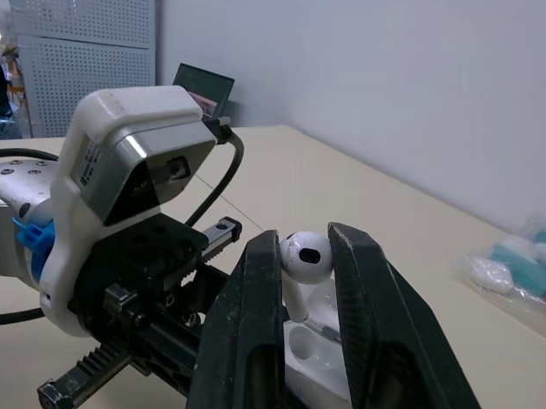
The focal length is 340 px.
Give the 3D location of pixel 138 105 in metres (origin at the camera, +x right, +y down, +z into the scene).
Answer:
(-0.042, -0.031, 0.107)

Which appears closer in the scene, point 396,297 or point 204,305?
point 396,297

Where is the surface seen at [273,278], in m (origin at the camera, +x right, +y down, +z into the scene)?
(0.000, 0.016, 0.072)

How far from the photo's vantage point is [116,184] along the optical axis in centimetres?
10.7

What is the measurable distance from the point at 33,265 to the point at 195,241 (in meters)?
0.08

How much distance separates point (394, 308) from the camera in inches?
2.50

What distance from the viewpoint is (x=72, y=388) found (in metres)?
0.11

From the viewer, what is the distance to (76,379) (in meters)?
0.12

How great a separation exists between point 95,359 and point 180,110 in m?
0.09

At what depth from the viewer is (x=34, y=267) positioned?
16.1 centimetres

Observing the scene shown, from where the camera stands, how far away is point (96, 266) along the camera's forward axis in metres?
0.14

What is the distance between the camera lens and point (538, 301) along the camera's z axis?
15.24 inches

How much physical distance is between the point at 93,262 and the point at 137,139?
62 millimetres

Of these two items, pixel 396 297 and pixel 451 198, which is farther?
pixel 451 198

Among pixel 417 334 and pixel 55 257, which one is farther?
pixel 55 257

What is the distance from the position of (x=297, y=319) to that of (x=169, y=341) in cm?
4.6

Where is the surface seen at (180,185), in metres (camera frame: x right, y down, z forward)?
(-0.039, -0.008, 0.145)

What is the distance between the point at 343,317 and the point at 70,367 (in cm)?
18.1

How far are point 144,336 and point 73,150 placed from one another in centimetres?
6.8

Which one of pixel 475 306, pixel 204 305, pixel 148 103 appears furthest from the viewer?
pixel 475 306

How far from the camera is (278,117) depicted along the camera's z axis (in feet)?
3.16

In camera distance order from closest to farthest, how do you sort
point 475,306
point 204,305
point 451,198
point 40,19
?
point 204,305 → point 475,306 → point 451,198 → point 40,19

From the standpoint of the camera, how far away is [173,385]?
12.4 cm
